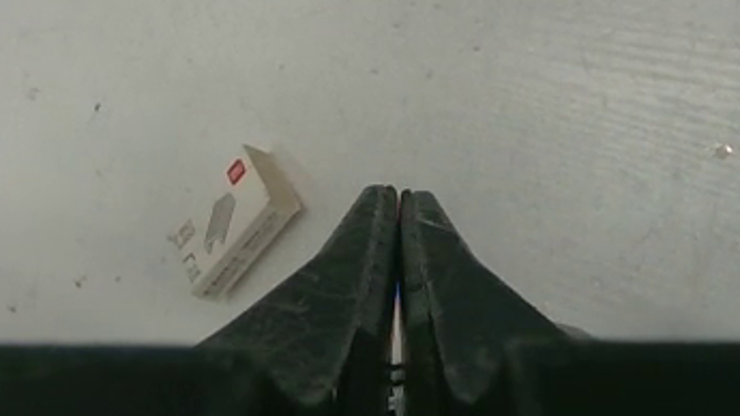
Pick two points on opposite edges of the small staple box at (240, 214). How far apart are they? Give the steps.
Actual size ≈ 5.3 cm
Edge pixels: (189, 275), (279, 169)
Size in pixels = √((279 − 189)² + (275 − 169)²) = 139 px
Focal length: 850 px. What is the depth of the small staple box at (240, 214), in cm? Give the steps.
Distance = focal length × actual size / size in pixels = 850 × 5.3 / 139 = 32.4 cm
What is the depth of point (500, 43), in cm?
29.0
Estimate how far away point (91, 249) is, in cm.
38.3
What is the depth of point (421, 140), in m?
0.30
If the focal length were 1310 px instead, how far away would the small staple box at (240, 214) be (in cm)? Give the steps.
Distance = focal length × actual size / size in pixels = 1310 × 5.3 / 139 = 49.9 cm
